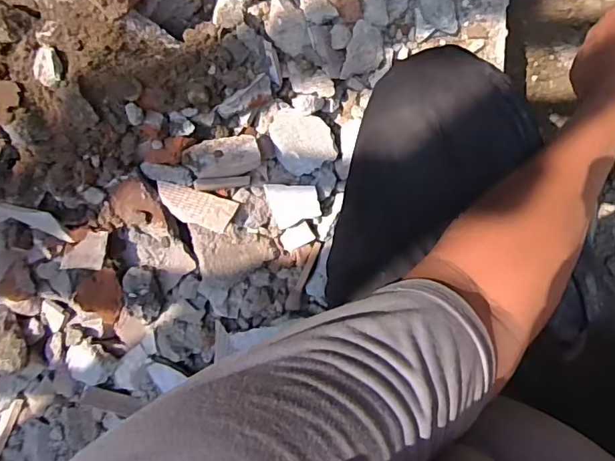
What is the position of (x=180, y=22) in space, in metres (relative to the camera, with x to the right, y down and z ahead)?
(-0.140, -0.231, 0.517)

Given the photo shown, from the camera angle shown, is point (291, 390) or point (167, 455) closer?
point (167, 455)

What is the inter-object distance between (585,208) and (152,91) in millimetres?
428

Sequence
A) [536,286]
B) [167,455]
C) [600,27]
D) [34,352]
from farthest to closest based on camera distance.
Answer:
1. [34,352]
2. [600,27]
3. [536,286]
4. [167,455]

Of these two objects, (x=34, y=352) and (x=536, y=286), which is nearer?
(x=536, y=286)

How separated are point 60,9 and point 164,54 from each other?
0.336ft

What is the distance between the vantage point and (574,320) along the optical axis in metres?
0.600

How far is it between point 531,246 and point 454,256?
0.057 metres

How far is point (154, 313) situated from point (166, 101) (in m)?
0.251

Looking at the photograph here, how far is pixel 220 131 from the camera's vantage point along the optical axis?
0.544 metres

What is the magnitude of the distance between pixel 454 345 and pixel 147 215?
0.385 metres

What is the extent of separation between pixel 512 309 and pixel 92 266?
16.80 inches

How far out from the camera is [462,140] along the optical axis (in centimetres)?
38.1

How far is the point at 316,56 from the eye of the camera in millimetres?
554

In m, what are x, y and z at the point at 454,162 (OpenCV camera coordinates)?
(0.120, -0.057, 0.385)

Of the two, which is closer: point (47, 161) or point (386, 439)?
point (386, 439)

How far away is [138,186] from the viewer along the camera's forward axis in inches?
21.15

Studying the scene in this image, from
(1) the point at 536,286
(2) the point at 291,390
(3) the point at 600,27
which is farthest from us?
(3) the point at 600,27

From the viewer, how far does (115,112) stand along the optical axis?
493 millimetres

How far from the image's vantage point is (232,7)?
51.2cm

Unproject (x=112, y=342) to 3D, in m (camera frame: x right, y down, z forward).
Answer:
(-0.239, 0.134, 0.613)

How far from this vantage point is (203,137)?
0.546 meters

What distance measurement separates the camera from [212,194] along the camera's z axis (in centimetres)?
56.0
